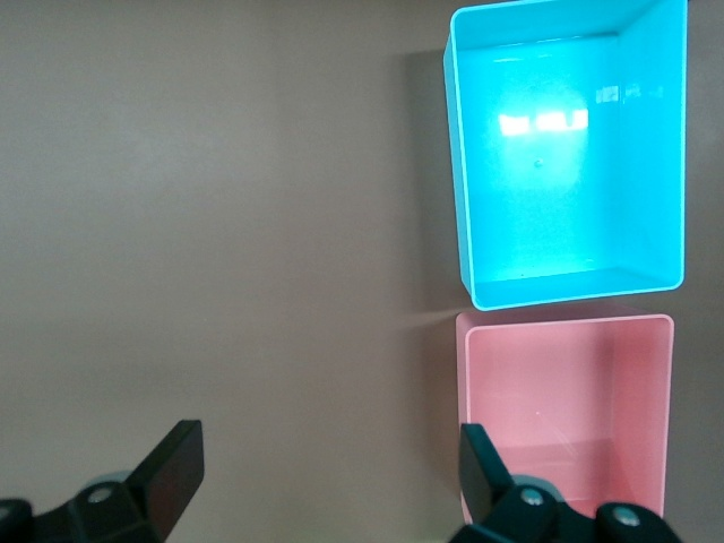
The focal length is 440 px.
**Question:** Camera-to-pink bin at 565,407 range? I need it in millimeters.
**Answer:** 617 millimeters

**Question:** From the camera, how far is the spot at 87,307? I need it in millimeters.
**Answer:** 596 millimeters

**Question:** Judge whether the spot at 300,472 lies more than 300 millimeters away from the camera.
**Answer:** Yep

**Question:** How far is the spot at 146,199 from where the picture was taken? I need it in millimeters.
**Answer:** 574 millimeters

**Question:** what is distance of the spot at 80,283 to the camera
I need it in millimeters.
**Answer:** 591 millimeters

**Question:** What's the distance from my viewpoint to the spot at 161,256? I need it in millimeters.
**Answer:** 585 millimeters

